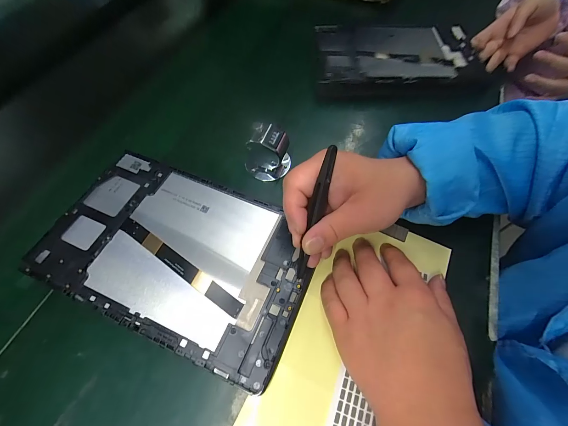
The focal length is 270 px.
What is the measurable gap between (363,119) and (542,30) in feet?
1.018

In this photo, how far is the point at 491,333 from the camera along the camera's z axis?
0.241 meters

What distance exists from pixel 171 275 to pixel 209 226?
0.056 meters

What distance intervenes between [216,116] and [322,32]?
21.7 cm

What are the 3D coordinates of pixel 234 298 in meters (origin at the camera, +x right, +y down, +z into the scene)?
(-0.042, 0.073, 0.231)

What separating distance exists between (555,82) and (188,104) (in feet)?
1.702

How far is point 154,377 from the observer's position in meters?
0.223

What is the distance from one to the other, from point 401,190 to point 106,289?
0.260 m

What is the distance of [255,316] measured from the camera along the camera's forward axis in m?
0.222

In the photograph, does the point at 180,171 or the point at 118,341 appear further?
the point at 180,171

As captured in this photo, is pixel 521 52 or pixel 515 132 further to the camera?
pixel 521 52

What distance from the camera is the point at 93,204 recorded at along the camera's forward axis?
27.1cm

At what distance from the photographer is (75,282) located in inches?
9.19

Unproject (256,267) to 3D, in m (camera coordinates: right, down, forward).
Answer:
(-0.024, 0.049, 0.243)

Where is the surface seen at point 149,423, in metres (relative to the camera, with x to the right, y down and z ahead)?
(-0.103, 0.161, 0.207)

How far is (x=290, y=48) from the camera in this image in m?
0.441

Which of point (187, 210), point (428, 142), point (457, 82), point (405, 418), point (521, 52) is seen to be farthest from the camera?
point (521, 52)

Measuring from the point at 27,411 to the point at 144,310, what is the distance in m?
0.114

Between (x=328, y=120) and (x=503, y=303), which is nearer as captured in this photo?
(x=503, y=303)

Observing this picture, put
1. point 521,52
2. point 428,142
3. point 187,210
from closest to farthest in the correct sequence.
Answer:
point 428,142, point 187,210, point 521,52

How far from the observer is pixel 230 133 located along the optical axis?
1.563 ft

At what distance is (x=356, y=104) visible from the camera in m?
0.385

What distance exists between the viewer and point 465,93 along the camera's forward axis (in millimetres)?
391
